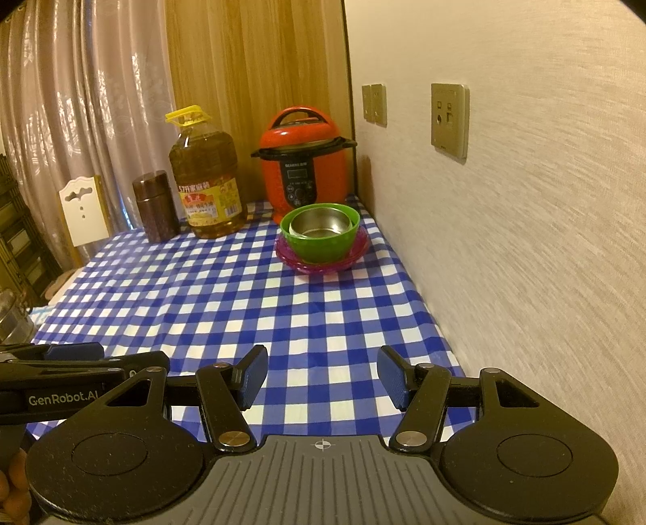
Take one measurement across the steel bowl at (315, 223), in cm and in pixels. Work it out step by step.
Real size: about 11.8 cm
Edges: (290, 222), (351, 222)
Size in pixels = 351 - 290 = 61 px
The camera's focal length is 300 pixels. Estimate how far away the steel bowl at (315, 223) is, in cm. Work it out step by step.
Distance from the camera = focal length * real size / size in pixels = 300 * 11.8 / 61 = 58.0 cm
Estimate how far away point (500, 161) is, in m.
0.236
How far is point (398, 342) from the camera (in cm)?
42.2
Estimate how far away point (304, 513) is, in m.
0.036
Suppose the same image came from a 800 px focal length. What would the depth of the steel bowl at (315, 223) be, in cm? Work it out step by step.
Distance from the camera = focal length * real size / size in pixels = 800 * 11.8 / 61 = 154.8 cm
